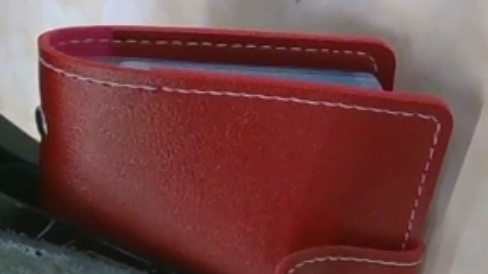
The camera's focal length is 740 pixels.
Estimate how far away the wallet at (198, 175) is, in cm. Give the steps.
Physical size ≈ 7.7 cm
Endpoints: (43, 142), (424, 224)
Apparent size = √((424 − 43)² + (224 − 142)²) = 390 px
Distance from the camera = focal length × physical size / apparent size = 740 × 7.7 / 390 = 14.6 cm
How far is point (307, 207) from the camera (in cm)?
14.6
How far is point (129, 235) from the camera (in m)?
0.15
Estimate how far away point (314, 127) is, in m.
0.14
